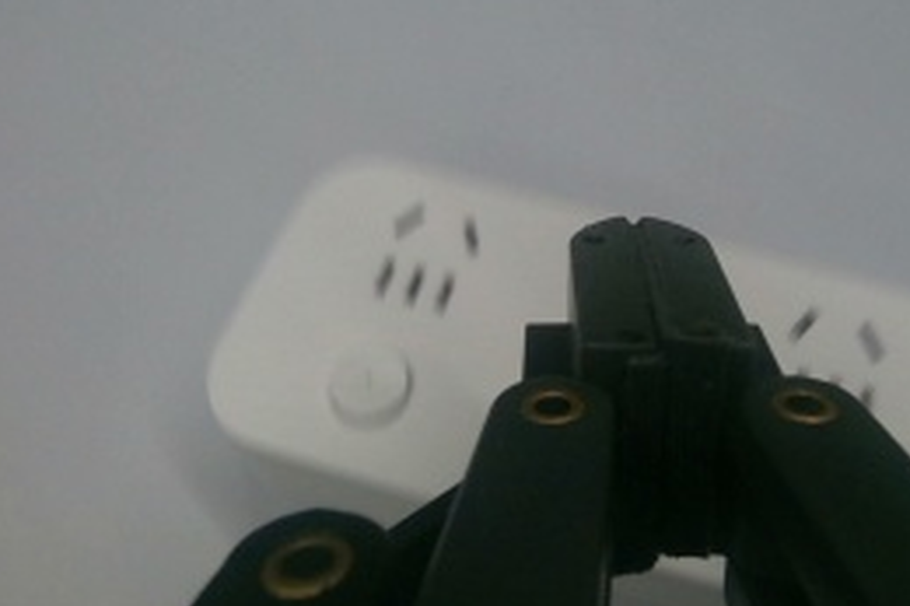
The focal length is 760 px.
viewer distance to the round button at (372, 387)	5.1 inches
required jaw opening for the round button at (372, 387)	0.5 inches
